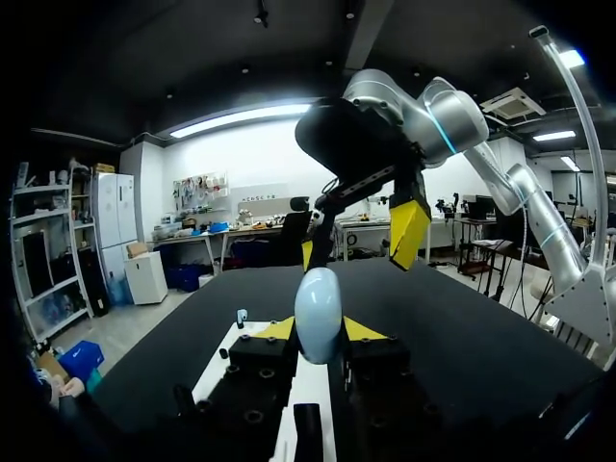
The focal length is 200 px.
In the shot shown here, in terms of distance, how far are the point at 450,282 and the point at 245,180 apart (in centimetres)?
313.1

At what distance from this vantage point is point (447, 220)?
103.24 inches

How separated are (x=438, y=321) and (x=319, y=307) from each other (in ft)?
0.989

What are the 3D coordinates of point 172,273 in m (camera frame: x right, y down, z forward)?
(-2.142, 0.452, 2.318)

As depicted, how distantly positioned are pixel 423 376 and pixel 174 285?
317.8 centimetres

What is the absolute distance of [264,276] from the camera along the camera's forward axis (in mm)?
596

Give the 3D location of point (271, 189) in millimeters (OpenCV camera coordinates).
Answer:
(-771, -817, 2984)

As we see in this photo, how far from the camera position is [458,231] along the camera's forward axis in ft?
10.416

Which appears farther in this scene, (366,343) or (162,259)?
(162,259)

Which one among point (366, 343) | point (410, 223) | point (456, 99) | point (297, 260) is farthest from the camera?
point (297, 260)

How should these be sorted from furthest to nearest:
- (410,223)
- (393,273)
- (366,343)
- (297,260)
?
(297,260) > (393,273) > (410,223) > (366,343)

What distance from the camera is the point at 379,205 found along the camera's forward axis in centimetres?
275.1

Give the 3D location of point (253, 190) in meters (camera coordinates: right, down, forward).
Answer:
(-1.065, -0.813, 2.968)

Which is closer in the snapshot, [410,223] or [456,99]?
[410,223]

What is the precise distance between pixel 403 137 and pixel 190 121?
146.79 inches

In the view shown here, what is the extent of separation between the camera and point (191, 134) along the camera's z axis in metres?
2.749

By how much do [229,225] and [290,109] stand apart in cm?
195.8

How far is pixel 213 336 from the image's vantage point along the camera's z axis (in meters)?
0.284

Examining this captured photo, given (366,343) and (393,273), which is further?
(393,273)

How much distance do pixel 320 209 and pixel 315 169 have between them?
295.0 centimetres

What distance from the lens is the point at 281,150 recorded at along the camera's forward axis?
2.910 meters

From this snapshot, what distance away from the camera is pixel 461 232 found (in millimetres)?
3169

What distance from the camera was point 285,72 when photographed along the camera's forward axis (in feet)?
6.377
